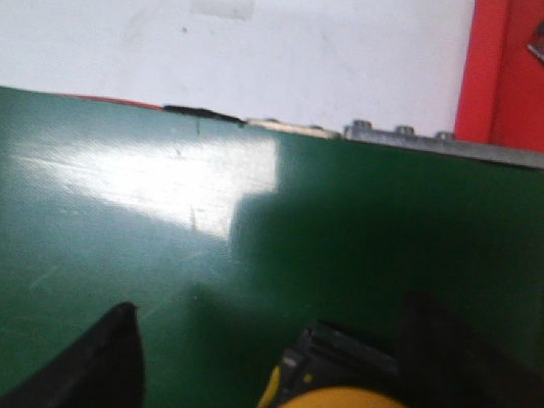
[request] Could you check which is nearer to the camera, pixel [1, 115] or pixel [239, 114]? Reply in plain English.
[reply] That's pixel [1, 115].
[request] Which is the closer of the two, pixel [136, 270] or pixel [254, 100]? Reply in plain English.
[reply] Pixel [136, 270] is nearer the lens.
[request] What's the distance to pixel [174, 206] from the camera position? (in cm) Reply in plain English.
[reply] Looks like 17cm.
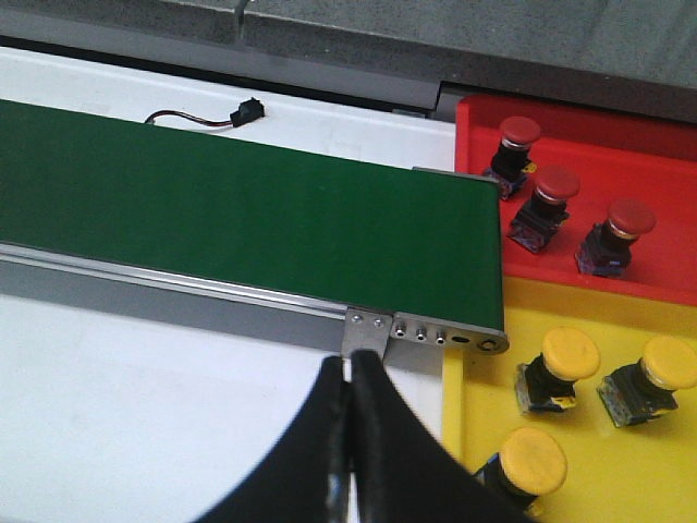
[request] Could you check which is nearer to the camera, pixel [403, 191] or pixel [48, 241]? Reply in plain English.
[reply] That's pixel [48, 241].
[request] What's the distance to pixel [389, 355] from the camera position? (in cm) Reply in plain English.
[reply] Looks like 43cm.
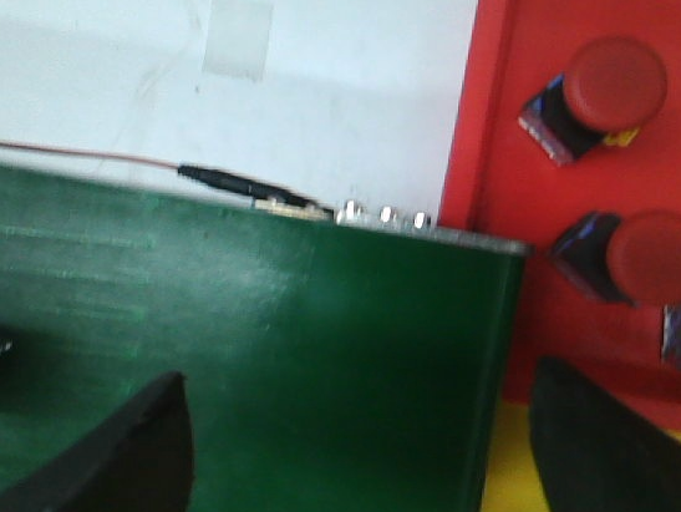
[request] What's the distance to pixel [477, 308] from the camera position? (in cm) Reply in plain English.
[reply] Looks like 24cm.
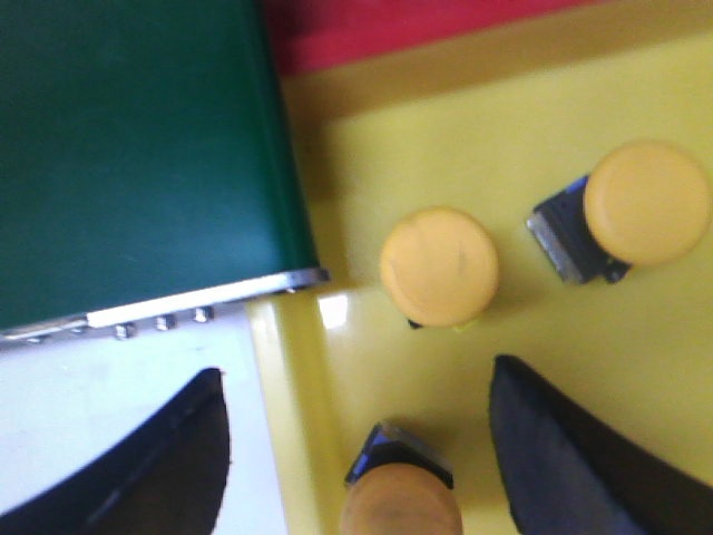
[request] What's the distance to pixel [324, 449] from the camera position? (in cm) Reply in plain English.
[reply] Looks like 23cm.
